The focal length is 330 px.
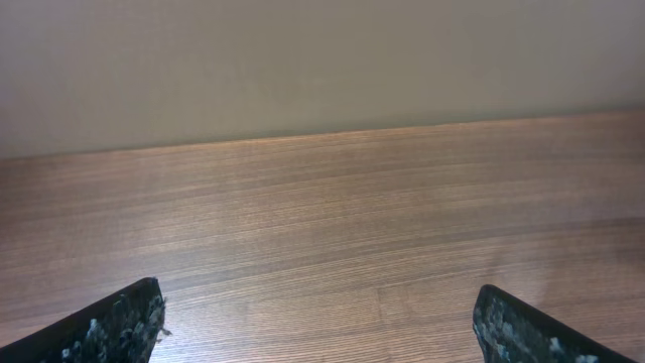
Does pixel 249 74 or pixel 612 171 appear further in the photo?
pixel 612 171

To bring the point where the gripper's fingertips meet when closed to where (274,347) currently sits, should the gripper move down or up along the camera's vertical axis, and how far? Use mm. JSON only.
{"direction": "down", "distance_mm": 158}

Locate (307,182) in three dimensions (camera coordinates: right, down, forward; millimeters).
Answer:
(-24, 0, 520)

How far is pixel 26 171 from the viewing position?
53.4 cm

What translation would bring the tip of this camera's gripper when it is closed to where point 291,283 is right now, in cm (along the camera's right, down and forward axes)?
(-4.0, 9.8, 32.7)

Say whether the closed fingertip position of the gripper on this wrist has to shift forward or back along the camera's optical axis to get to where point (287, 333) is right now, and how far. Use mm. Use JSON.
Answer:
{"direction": "forward", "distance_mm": 291}

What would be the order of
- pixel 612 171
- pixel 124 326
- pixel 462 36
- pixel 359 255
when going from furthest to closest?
pixel 612 171 → pixel 462 36 → pixel 359 255 → pixel 124 326

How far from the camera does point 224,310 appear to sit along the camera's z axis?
403mm

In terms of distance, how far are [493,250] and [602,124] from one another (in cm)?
37.8

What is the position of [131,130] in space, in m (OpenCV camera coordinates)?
(-0.320, -0.086, 0.542)

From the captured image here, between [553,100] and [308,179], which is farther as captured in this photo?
[553,100]

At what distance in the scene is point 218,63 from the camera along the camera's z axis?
46.6 centimetres

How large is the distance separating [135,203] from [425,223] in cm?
43.8

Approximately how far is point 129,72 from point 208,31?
13.3 centimetres

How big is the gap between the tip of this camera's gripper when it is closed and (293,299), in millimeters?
337

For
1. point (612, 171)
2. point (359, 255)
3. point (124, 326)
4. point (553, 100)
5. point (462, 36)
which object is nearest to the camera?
point (124, 326)

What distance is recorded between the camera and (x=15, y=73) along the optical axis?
439 millimetres

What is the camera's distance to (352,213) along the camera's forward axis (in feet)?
1.59

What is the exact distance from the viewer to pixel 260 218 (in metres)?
0.48

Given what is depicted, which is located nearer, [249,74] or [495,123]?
[249,74]

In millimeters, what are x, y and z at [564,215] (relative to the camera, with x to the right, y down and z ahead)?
(362, 50, 484)

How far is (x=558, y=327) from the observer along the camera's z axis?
68 millimetres

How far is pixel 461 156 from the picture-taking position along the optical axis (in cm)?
55.1

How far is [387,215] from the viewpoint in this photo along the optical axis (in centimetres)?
48.3

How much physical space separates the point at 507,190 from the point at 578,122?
0.24 metres

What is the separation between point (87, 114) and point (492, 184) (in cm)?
64.8

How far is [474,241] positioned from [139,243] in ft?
1.55
